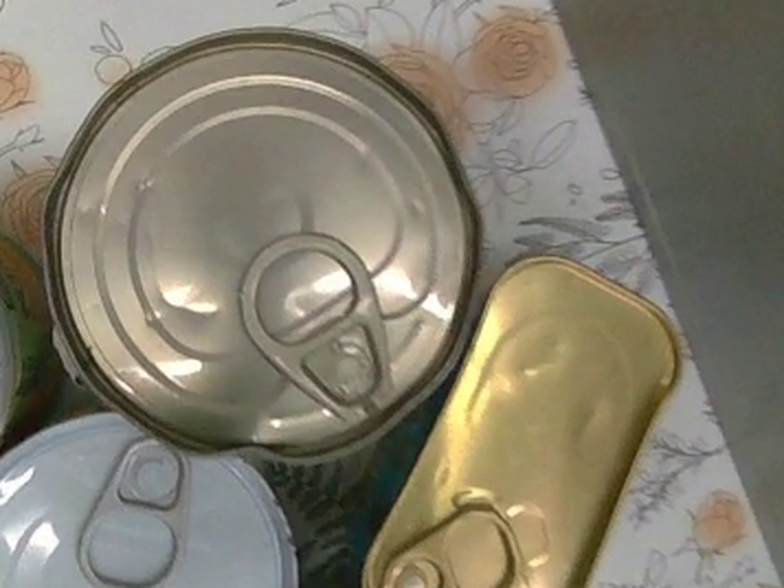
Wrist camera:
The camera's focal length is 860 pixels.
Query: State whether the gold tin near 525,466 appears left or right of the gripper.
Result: Pretty sure it's right.
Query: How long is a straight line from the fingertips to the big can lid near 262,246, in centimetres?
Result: It measures 6.4 centimeters.
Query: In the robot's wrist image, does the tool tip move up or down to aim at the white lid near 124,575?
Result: Looks like down.
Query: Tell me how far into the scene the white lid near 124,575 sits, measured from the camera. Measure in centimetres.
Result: Roughly 17.8 centimeters from the viewpoint.
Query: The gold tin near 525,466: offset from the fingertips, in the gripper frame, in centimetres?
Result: It's 3.3 centimeters right, 7.5 centimeters down and 9.2 centimeters forward.
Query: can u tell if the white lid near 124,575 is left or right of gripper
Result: Looks like left.
